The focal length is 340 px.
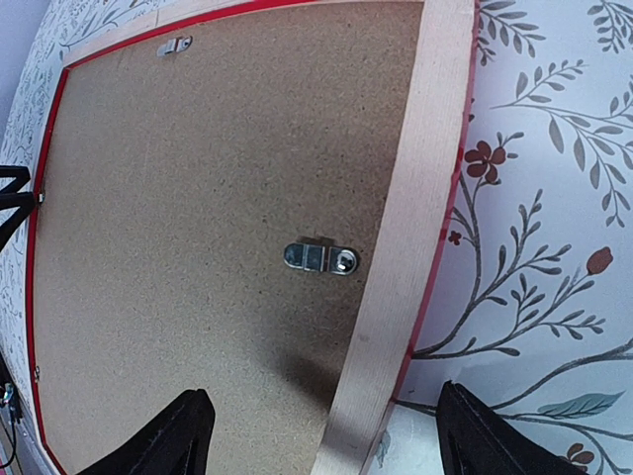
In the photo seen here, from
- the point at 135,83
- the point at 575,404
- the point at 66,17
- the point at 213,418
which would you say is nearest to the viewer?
the point at 575,404

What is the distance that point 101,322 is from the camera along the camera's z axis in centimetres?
16.8

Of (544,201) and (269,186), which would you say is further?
(269,186)

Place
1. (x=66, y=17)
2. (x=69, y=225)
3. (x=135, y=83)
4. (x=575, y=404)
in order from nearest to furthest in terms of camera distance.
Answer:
1. (x=575, y=404)
2. (x=135, y=83)
3. (x=69, y=225)
4. (x=66, y=17)

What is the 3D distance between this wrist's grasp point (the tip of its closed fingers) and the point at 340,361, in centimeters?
1.6

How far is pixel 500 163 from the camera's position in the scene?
91 mm

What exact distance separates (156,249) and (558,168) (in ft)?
0.518

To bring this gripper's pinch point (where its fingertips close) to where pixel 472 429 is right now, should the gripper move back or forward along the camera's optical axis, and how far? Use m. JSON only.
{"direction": "back", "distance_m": 0.023}

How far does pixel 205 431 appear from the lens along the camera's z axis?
9.1 cm

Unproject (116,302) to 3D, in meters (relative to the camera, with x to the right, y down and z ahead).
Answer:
(-0.109, 0.036, 0.158)

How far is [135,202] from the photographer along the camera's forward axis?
0.150 meters

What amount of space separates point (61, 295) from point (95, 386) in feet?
0.245

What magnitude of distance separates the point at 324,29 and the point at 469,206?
0.264ft

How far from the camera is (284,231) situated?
110 millimetres

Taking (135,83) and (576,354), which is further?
(135,83)

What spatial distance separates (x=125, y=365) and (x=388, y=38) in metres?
0.197

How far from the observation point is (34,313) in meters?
0.237

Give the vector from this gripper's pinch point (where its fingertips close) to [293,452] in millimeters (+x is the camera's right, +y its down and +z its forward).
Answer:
(-11, 28, 14)

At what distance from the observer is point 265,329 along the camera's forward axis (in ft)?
0.367

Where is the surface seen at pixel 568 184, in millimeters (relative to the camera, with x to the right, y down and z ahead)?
(75, -15, 81)

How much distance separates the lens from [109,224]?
16.2cm

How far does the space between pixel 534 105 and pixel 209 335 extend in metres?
0.142

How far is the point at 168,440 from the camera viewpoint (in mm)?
67

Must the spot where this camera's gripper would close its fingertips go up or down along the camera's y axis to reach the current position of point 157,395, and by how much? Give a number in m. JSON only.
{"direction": "down", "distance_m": 0.026}

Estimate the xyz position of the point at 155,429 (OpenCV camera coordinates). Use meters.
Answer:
(-0.040, 0.048, 0.068)

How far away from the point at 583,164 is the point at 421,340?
76 mm

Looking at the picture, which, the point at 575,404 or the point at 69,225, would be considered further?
the point at 69,225
